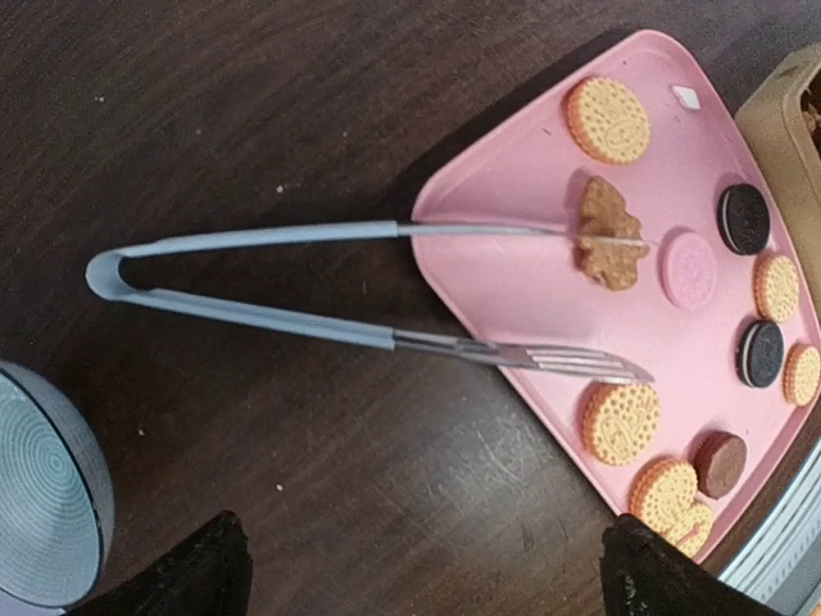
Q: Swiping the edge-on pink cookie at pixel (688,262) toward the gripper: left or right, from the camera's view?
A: left
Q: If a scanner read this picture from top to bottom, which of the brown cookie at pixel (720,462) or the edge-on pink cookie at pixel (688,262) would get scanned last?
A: the brown cookie
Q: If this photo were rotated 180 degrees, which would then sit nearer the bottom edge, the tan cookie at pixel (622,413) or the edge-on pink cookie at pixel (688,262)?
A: the edge-on pink cookie
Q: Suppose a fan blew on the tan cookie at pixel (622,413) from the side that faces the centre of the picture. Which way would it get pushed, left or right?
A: right
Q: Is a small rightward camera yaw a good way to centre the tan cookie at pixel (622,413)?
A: yes
